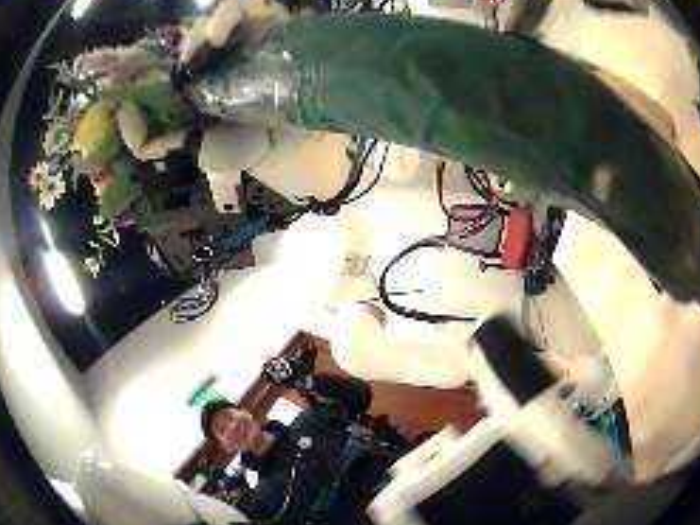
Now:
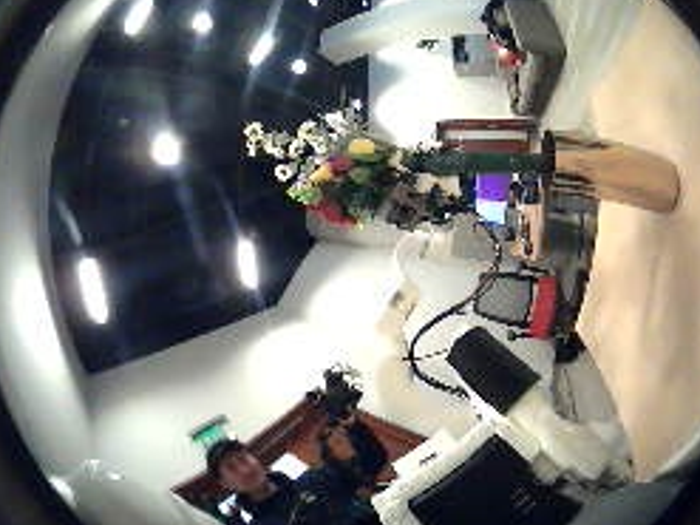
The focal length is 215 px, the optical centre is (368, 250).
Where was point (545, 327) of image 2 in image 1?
[518, 258]
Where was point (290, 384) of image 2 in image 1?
[272, 329]
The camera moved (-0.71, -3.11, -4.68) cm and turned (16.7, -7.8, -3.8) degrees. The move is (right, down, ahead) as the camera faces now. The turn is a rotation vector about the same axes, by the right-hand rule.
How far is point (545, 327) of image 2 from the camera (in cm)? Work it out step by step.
In image 1: (518, 258)
Lens distortion: too large to triangulate
Depth by eye ≈ 130.8 cm
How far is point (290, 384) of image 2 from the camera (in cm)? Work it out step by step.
In image 1: (272, 329)
Lens distortion: too large to triangulate
Depth by eye ≈ 167.2 cm
